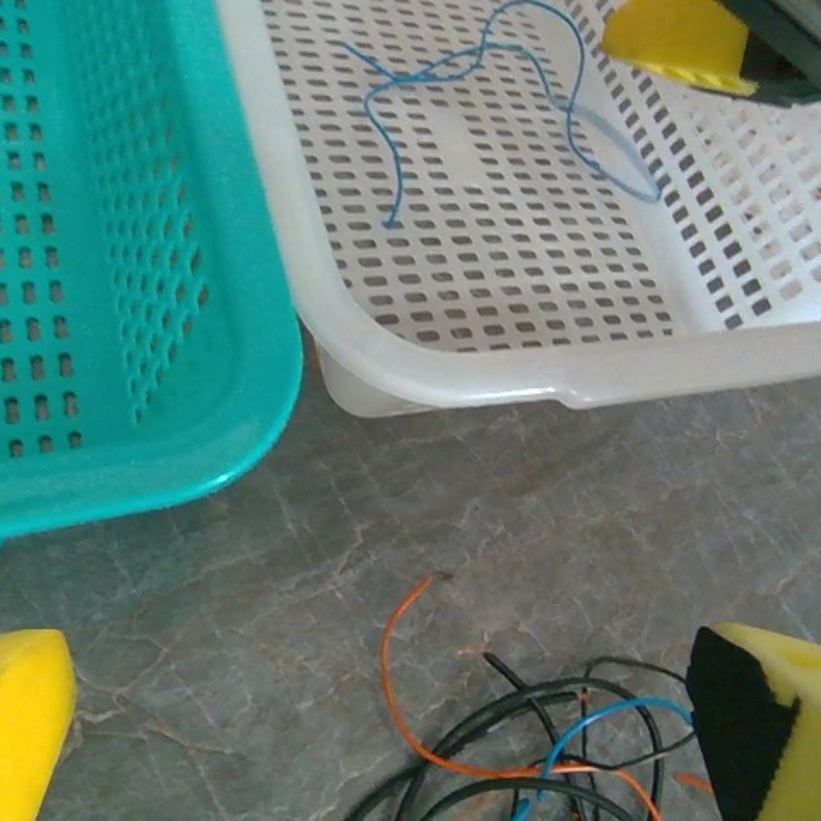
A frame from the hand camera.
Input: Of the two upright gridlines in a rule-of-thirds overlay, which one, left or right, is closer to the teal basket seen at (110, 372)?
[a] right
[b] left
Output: [b]
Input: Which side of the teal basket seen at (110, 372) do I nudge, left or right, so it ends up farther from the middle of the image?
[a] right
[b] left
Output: [a]
